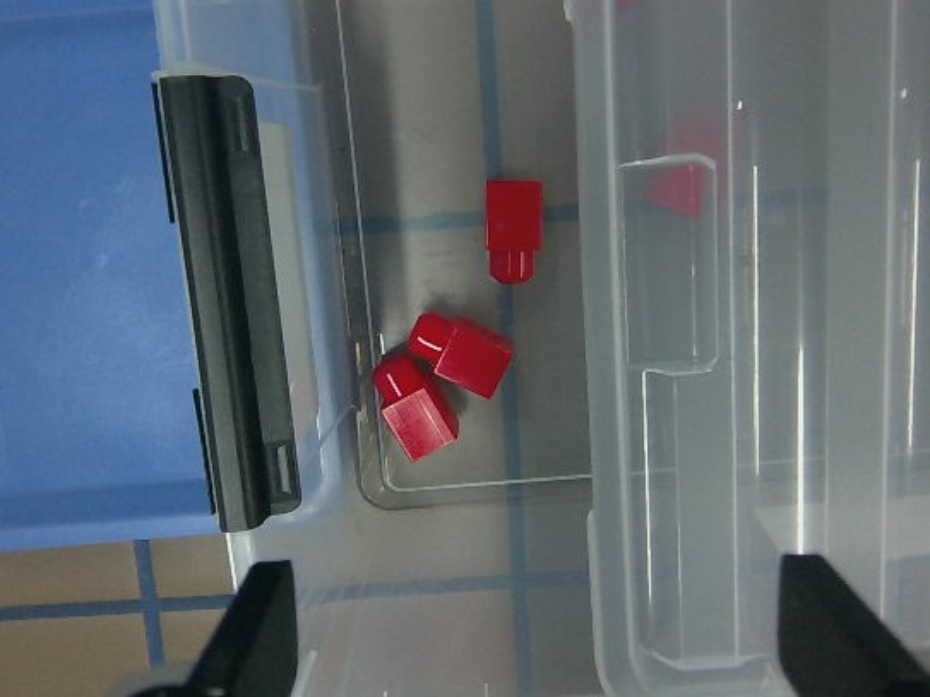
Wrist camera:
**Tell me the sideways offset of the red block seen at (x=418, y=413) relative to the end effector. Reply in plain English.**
Probably 4.4 cm left.

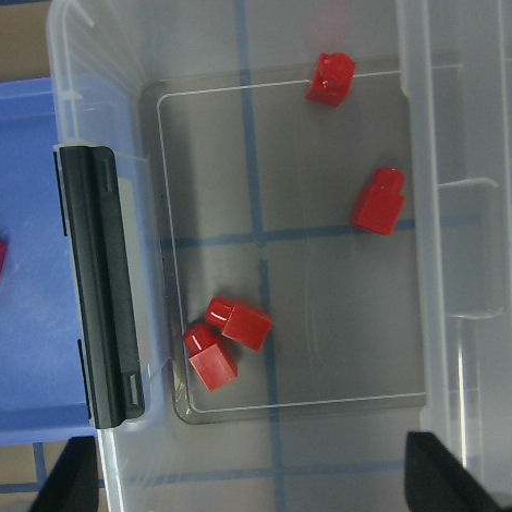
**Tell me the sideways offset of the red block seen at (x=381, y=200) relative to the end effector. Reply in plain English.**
Probably 13.2 cm right.

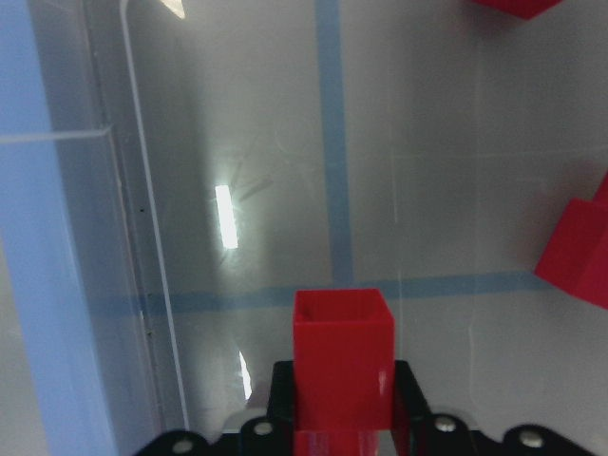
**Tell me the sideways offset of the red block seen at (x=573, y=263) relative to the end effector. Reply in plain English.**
Probably 9.0 cm right.

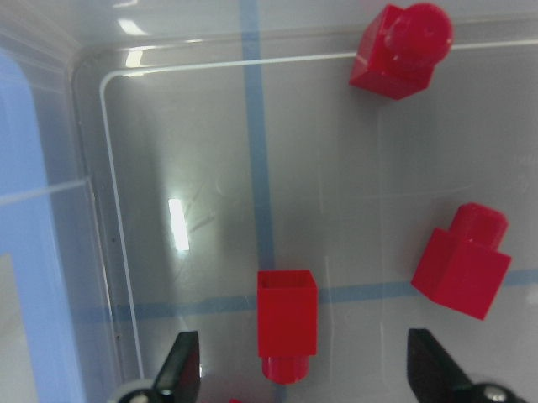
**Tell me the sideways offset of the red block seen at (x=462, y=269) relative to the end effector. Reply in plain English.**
Probably 8.5 cm right.

